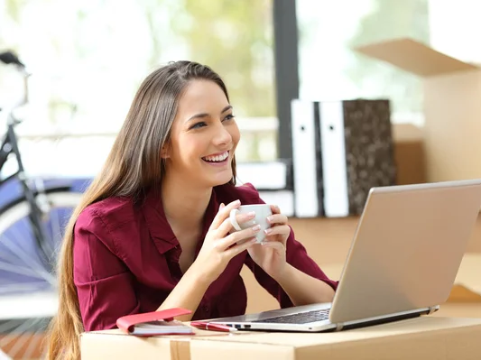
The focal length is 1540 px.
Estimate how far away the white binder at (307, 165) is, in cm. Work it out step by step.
Opposite edges: (304, 100), (309, 217)
True size across the view ≈ 33.9 cm
Size in pixels = sqrt((309 - 304)^2 + (217 - 100)^2) = 117 px
Distance from the camera = focal length * true size / size in pixels = 1540 * 33.9 / 117 = 446.2 cm
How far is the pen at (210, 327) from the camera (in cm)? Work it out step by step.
Opposite edges: (190, 323), (237, 330)
True size across the view ≈ 6.3 cm
Size in pixels = sqrt((237 - 190)^2 + (330 - 323)^2) = 48 px
Distance from the camera = focal length * true size / size in pixels = 1540 * 6.3 / 48 = 202.1 cm
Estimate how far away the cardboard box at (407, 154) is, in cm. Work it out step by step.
Opposite edges: (407, 123), (411, 183)
True size across the view ≈ 18.2 cm
Size in pixels = sqrt((411 - 407)^2 + (183 - 123)^2) = 60 px
Distance from the camera = focal length * true size / size in pixels = 1540 * 18.2 / 60 = 467.1 cm
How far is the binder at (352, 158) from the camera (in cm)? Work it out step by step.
Opposite edges: (353, 99), (358, 214)
True size across the view ≈ 33.2 cm
Size in pixels = sqrt((358 - 353)^2 + (214 - 99)^2) = 115 px
Distance from the camera = focal length * true size / size in pixels = 1540 * 33.2 / 115 = 444.6 cm
